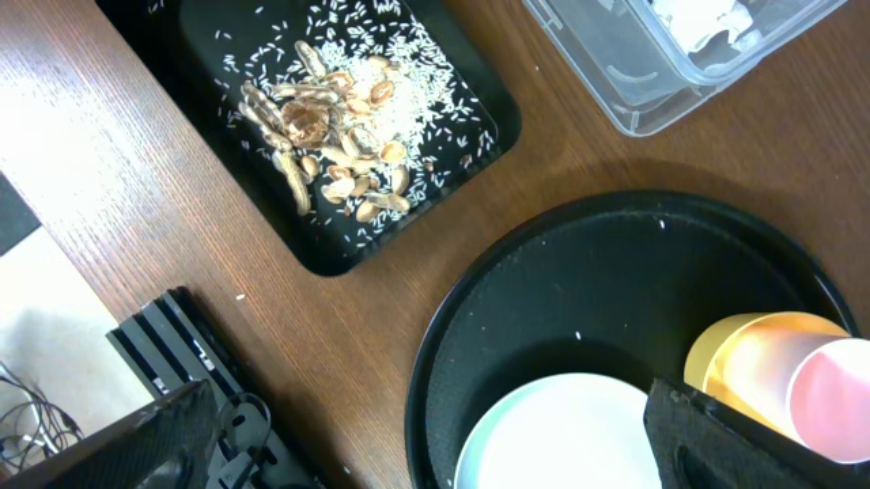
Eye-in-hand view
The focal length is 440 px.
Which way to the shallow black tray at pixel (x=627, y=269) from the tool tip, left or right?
right

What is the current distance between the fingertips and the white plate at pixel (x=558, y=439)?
approximately 30.7 cm

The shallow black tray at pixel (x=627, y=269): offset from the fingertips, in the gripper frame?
15.3 cm to the right, 10.0 cm down and 23.9 cm forward

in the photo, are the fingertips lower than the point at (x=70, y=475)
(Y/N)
N

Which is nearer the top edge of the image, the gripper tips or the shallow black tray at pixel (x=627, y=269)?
the shallow black tray at pixel (x=627, y=269)

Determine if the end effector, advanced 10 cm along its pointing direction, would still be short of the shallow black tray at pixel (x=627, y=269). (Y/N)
Y

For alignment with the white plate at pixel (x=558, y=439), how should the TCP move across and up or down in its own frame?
9.9 cm to the right and 22.7 cm down

